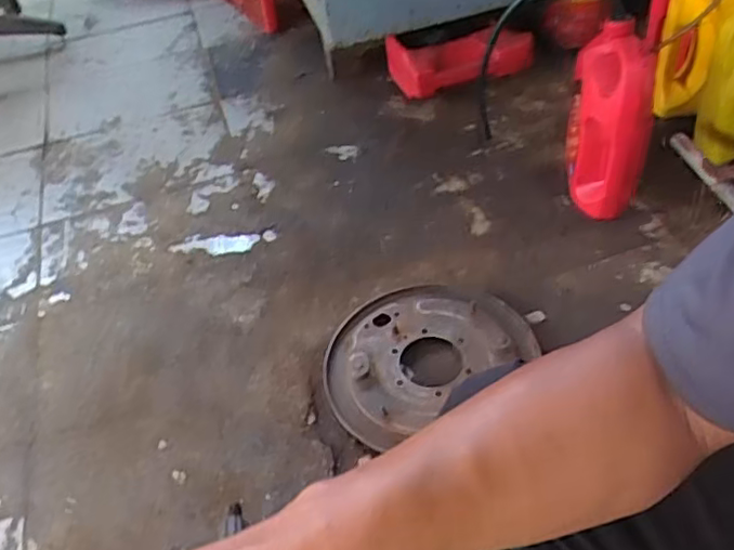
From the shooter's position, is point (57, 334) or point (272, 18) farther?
point (272, 18)

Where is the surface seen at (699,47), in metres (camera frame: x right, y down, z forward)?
(0.495, -0.339, 1.015)

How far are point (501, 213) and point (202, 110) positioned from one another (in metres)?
0.72

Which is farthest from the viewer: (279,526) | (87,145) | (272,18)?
(272,18)

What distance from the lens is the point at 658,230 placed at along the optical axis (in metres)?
1.00

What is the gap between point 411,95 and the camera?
49.85 inches

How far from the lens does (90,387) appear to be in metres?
1.01

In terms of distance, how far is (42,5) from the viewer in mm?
1937

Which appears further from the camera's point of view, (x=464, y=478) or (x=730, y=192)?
(x=730, y=192)

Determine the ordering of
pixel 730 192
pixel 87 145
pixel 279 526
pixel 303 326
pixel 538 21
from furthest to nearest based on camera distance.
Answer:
pixel 87 145 > pixel 538 21 > pixel 303 326 > pixel 730 192 > pixel 279 526

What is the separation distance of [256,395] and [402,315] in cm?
24.0

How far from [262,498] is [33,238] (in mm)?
736

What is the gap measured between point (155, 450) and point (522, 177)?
709mm

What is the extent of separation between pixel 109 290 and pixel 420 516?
958 mm

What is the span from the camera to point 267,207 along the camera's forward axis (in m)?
1.24

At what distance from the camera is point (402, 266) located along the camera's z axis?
1.06 metres

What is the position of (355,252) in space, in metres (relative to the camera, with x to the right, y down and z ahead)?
(-0.019, -0.036, 1.114)

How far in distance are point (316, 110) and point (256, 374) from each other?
0.60 meters

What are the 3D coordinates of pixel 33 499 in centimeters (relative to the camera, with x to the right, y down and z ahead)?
(-44.0, 29.6, 89.7)

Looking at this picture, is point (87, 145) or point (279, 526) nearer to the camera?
point (279, 526)

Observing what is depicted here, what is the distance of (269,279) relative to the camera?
111.7 cm

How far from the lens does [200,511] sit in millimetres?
865

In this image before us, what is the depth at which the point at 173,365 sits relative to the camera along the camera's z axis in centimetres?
101.6
